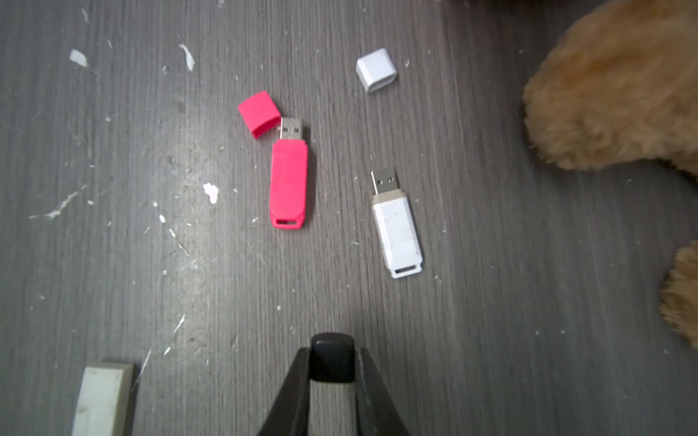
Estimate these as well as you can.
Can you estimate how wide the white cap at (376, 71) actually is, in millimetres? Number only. 20
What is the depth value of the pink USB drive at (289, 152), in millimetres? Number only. 126
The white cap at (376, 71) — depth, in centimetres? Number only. 13.4
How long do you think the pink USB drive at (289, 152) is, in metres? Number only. 0.055
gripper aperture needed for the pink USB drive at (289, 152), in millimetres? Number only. 18
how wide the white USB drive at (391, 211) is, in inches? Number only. 0.7
